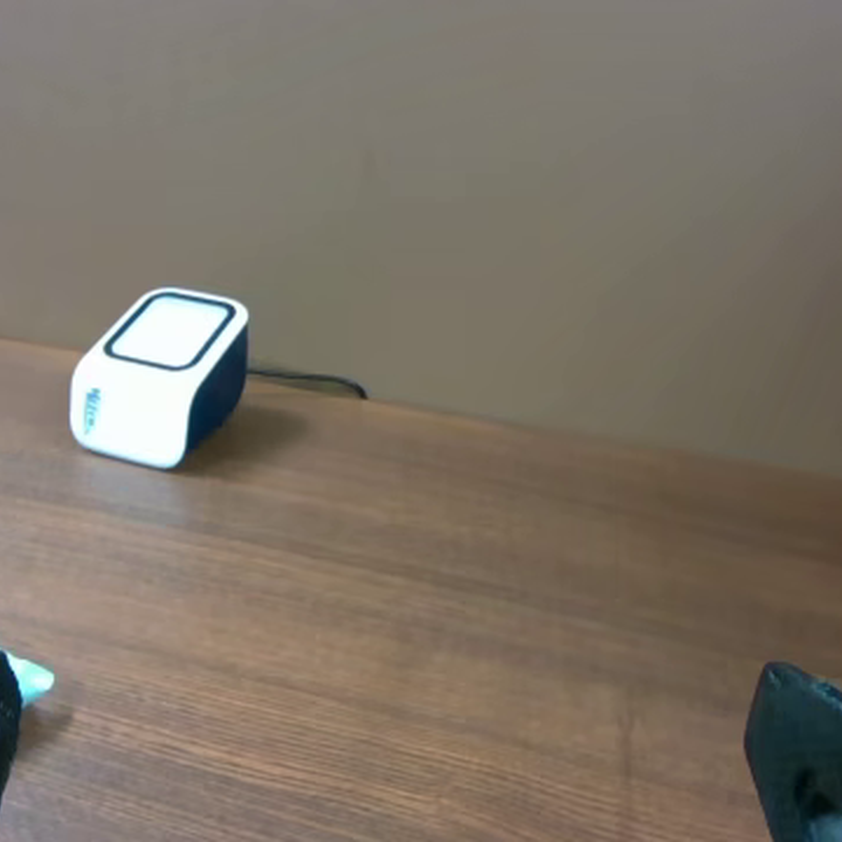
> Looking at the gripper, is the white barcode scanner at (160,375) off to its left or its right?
left
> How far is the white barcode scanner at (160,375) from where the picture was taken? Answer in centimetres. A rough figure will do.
50
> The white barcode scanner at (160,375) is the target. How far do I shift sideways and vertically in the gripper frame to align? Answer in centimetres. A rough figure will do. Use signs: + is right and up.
[-15, -11]
